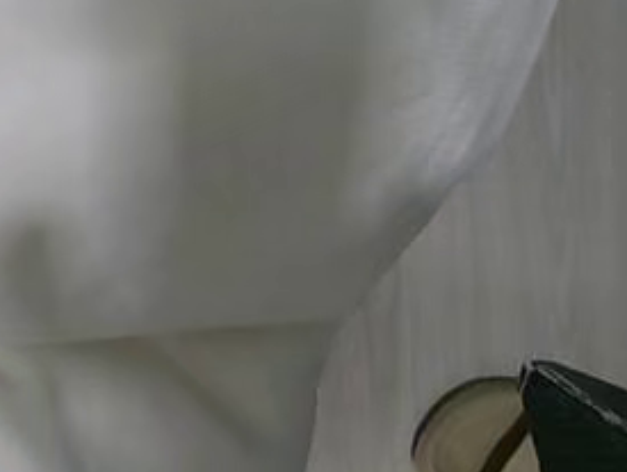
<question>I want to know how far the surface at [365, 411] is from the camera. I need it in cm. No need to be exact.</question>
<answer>Roughly 66 cm from the viewpoint.</answer>
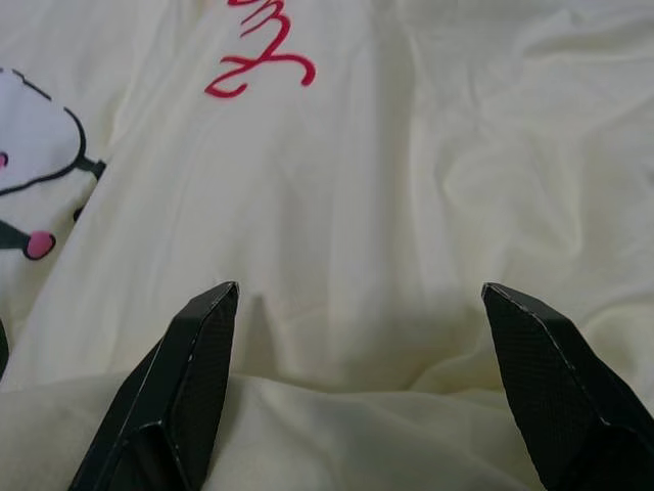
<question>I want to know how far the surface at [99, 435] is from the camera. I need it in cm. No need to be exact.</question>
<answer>Roughly 6 cm from the viewpoint.</answer>
